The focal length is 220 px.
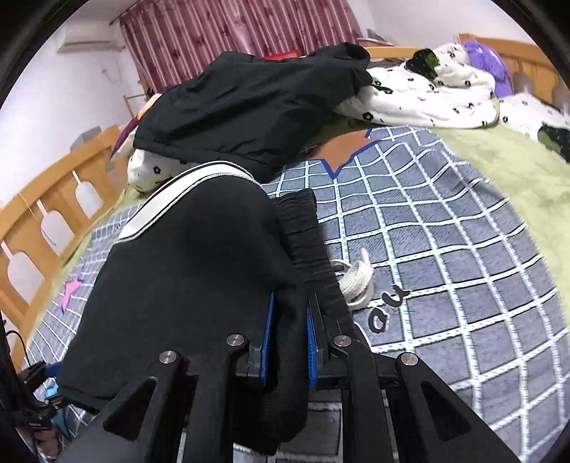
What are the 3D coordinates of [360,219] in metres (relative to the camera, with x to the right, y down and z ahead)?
(0.079, -0.025, 0.231)

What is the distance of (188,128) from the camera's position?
0.381 metres

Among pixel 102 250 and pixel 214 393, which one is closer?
pixel 214 393

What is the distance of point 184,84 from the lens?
468 millimetres

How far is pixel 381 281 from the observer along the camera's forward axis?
0.167 metres

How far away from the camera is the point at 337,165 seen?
336mm

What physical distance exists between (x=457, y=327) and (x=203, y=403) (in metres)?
0.158

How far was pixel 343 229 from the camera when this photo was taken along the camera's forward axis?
22.8 cm

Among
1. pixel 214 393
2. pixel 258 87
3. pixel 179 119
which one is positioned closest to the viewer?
pixel 214 393

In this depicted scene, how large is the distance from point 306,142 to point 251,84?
0.162 metres

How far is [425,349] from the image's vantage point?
11.3 centimetres

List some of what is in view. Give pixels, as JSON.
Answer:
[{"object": "purple plush", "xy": [485, 61]}, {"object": "black cloth", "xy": [200, 278]}, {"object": "wooden bed rail", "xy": [53, 214]}, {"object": "ribbed waistband", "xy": [306, 242]}]

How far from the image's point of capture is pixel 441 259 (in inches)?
6.22

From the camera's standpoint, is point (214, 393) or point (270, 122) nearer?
point (214, 393)

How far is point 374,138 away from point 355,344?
1.200ft

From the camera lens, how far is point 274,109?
0.330 metres

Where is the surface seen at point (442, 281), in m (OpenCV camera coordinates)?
(0.124, 0.031, 0.143)

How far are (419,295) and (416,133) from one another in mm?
309
